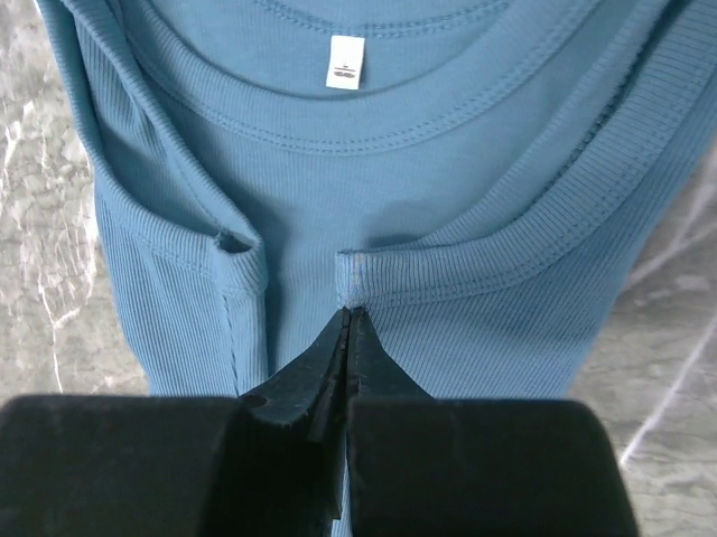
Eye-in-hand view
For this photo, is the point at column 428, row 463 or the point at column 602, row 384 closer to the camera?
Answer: point at column 428, row 463
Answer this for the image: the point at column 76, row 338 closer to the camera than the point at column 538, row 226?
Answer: no
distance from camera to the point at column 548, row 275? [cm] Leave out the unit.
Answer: 14.7
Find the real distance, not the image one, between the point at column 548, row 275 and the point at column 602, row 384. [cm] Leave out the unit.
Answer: 5.1
